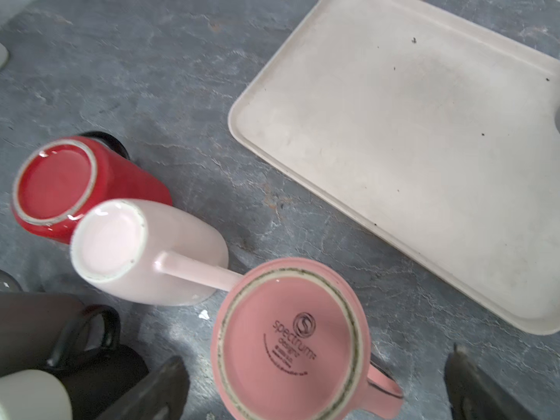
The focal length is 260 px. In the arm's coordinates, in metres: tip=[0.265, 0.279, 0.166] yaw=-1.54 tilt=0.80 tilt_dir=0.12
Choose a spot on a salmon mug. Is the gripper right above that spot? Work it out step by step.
Salmon mug: at (296, 373)
Going straight down, the gripper lands at: (319, 354)
Gap right in the picture ≈ -0.012 m
Gap up in the picture ≈ -0.009 m
Picture right, in the arm's axes = (cos(yaw), sin(yaw)) = (cos(-1.54), sin(-1.54)) = (0.031, -1.000)
Picture up, in the arm's axes = (-sin(yaw), cos(yaw)) = (1.000, 0.031)
Move = gap right × picture right + gap up × picture up = -0.012 × (0.031, -1.000) + (-0.009) × (1.000, 0.031) = (-0.009, 0.012) m
Goal = tip + move = (0.265, 0.279) + (-0.009, 0.012) = (0.256, 0.291) m
Length of the move = √((-0.009)² + 0.012²) = 0.015 m
Lined up (within 0.02 m)? 0.015 < 0.02, so yes
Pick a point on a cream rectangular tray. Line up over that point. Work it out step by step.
Cream rectangular tray: at (399, 106)
Going straight down, the gripper lands at: (319, 354)
Gap right in the picture ≈ 0.087 m
Gap up in the picture ≈ 0.229 m
Picture right, in the arm's axes = (cos(yaw), sin(yaw)) = (cos(-1.54), sin(-1.54)) = (0.031, -1.000)
Picture up, in the arm's axes = (-sin(yaw), cos(yaw)) = (1.000, 0.031)
Move = gap right × picture right + gap up × picture up = 0.087 × (0.031, -1.000) + 0.229 × (1.000, 0.031) = (0.232, -0.080) m
Goal = tip + move = (0.265, 0.279) + (0.232, -0.080) = (0.497, 0.199) m
Length of the move = √(0.232² + (-0.080)²) = 0.245 m
Lined up already (within 0.02 m)? 0.245 ≥ 0.02, so no
